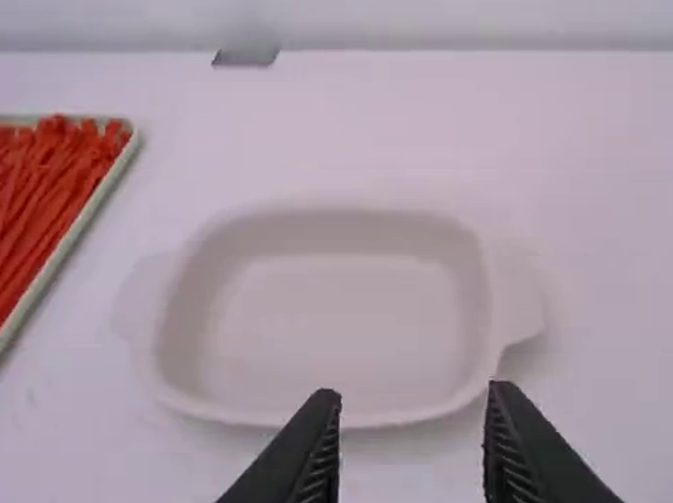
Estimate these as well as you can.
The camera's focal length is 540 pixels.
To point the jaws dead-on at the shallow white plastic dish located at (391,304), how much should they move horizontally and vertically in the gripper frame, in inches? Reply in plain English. Go 0.6 in left and 4.8 in down.
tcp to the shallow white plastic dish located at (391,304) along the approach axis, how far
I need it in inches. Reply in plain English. 8.2 in from the fingertips.
